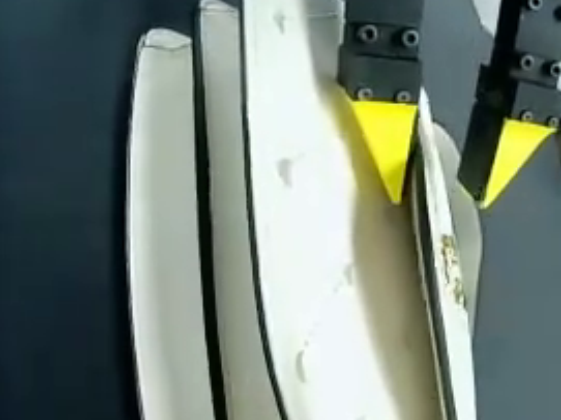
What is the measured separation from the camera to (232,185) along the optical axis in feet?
0.515

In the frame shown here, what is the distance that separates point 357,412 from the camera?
4.38 inches

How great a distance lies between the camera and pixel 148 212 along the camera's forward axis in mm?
142

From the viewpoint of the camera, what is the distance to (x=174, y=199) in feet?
0.491

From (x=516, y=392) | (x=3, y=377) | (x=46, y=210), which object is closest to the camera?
(x=3, y=377)

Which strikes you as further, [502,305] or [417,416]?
[502,305]

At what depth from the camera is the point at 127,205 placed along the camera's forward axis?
0.458 ft

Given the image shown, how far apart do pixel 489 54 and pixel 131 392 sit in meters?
0.556

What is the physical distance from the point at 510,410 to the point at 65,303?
1.150ft

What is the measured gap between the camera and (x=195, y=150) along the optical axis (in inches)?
6.27

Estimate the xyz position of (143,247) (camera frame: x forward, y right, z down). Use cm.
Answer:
(13.8, -4.4, 1.1)

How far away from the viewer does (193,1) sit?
183 millimetres

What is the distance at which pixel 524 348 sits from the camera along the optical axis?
35.6 centimetres

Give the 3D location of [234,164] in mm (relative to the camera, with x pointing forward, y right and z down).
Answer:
(159, -17, -17)

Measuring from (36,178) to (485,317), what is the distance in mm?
308

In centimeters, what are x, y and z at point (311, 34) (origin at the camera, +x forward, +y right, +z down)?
(14.0, 1.0, -6.0)

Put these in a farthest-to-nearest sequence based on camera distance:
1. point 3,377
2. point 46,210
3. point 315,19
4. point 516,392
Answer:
point 516,392 > point 315,19 > point 46,210 > point 3,377

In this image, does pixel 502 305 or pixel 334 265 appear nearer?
pixel 334 265

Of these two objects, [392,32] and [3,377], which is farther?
[392,32]

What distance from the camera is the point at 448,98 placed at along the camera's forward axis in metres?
0.349

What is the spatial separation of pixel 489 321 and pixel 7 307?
31.8 centimetres

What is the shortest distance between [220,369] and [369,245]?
65 mm

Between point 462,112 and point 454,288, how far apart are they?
265 millimetres
